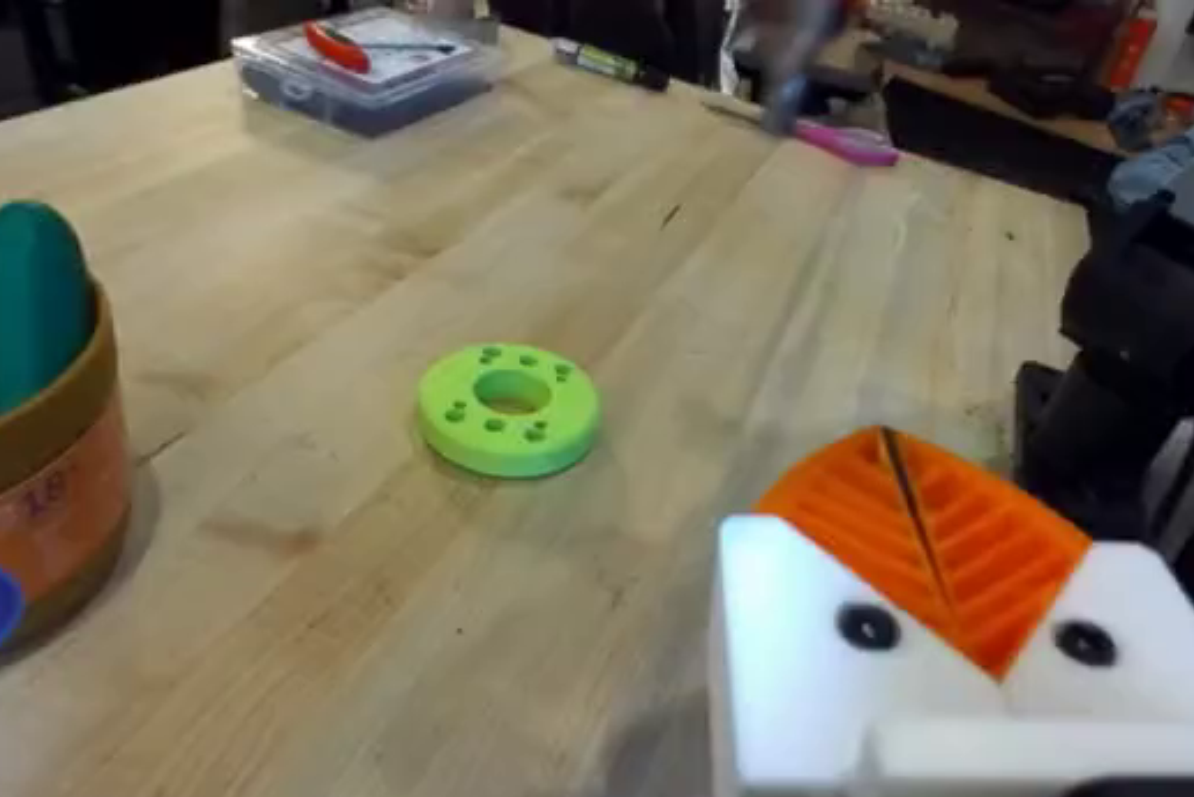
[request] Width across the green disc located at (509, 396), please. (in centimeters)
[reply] Maybe 8.6cm.
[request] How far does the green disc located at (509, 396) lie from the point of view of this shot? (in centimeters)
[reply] That's 43.3cm.
